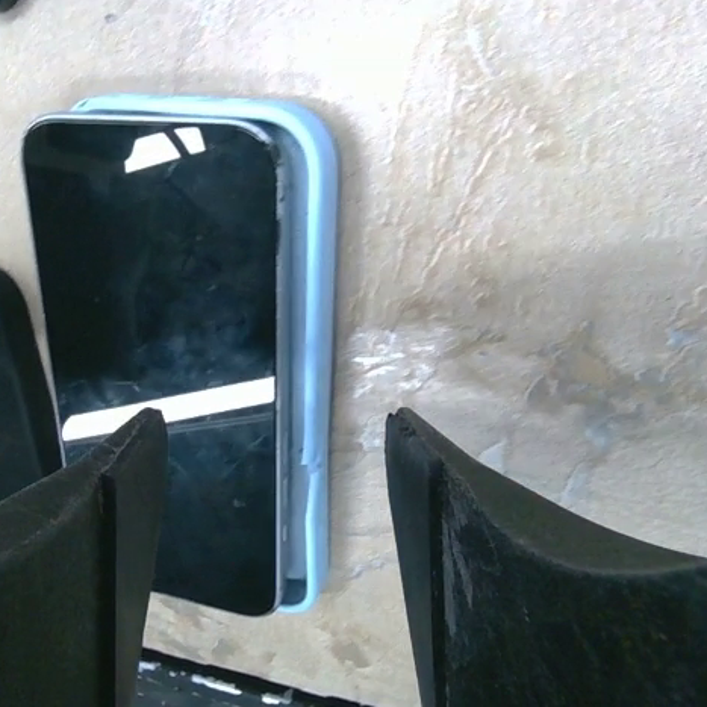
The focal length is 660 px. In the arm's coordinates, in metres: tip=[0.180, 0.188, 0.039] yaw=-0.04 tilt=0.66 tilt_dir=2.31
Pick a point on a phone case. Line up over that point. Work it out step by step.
Phone case: pixel (317, 283)
Going straight down, the gripper lands at: (318, 382)
Offset right in the image ≈ -0.001 m
Offset up in the image ≈ 0.025 m
Image right, in the arm's axes = (cos(yaw), sin(yaw)) = (cos(-0.04), sin(-0.04)) = (0.999, -0.040)
Image up, in the arm's axes = (-sin(yaw), cos(yaw)) = (0.040, 0.999)
Move = offset right · image right + offset up · image up = -0.001 · (0.999, -0.040) + 0.025 · (0.040, 0.999) = (0.000, 0.025) m
New position = tip + move = (0.180, 0.188) + (0.000, 0.025) = (0.180, 0.213) m
Length of the move = √(0.000² + 0.025²) = 0.025 m
Lined up before moving (within 0.02 m)? 0.025 ≥ 0.02, so no
